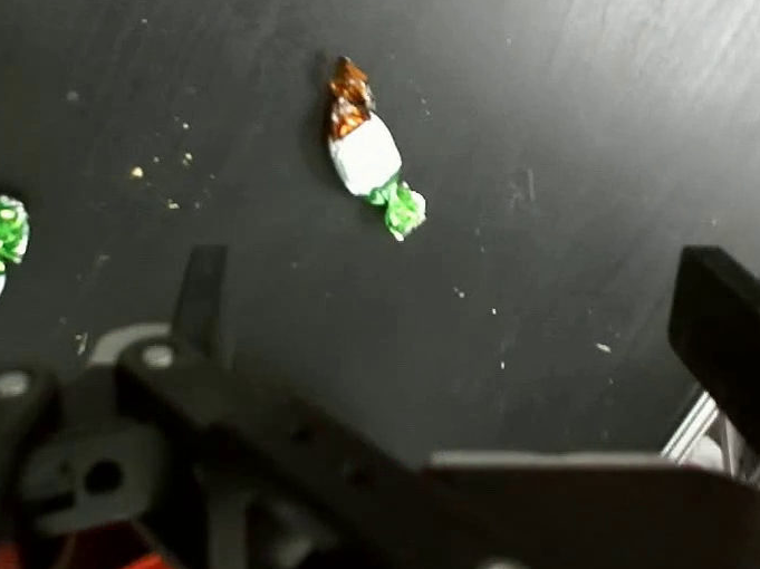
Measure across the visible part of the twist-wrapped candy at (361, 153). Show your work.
True size ≈ 2.2 cm
Edge pixels: (336, 166), (392, 139)
Size in pixels = sqrt((392 - 336)^2 + (166 - 139)^2) = 62 px
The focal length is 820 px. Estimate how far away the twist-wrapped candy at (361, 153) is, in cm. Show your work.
Depth = focal length * true size / size in pixels = 820 * 2.2 / 62 = 29.1 cm
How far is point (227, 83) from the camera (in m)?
0.258
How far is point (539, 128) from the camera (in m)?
0.299
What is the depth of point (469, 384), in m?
0.334
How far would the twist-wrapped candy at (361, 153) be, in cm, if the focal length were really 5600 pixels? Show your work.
Depth = focal length * true size / size in pixels = 5600 * 2.2 / 62 = 198.7 cm
